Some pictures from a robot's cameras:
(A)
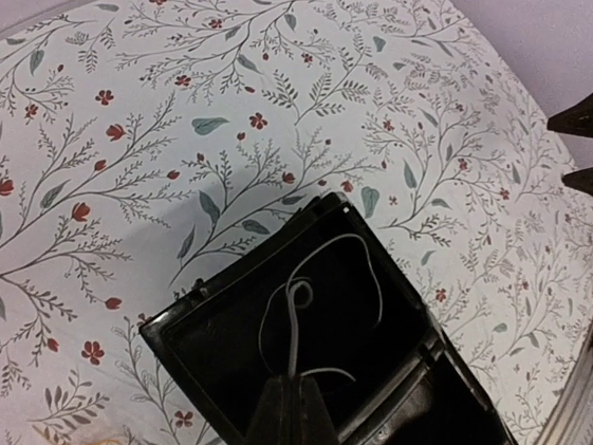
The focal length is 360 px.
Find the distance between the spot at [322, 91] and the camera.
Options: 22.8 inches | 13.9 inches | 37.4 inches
13.9 inches
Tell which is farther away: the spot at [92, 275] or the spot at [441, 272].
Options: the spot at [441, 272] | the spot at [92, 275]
the spot at [441, 272]
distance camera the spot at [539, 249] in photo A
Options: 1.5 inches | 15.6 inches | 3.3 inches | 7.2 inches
15.6 inches
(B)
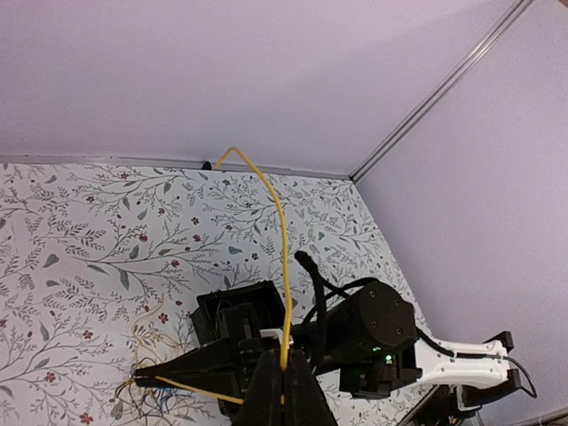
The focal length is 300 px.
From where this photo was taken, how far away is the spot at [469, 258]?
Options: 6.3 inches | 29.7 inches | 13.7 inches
29.7 inches
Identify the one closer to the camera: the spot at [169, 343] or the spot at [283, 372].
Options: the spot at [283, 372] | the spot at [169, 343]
the spot at [283, 372]
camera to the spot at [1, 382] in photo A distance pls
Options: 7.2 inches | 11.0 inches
7.2 inches
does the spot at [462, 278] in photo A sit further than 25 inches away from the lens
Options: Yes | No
No
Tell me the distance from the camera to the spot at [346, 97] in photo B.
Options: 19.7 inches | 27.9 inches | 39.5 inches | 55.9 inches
27.9 inches
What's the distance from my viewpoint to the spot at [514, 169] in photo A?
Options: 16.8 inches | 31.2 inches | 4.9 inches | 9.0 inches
16.8 inches
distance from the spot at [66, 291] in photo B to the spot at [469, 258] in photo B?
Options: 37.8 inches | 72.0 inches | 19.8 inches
37.8 inches
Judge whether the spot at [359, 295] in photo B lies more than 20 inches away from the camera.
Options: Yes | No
No
